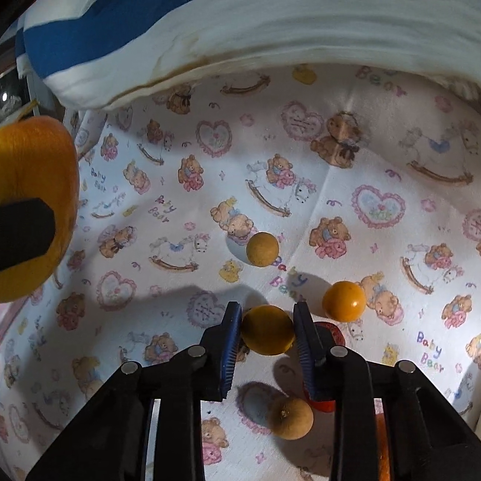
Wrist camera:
Input: is a 1 centimetre opening between the fingers wide enough for the small yellow fruit at [262, 248]?
Output: no
Input: which direction does the small yellow fruit at [262, 248] need to be dragged to reach the small orange at [344, 299], right or left?
Output: right
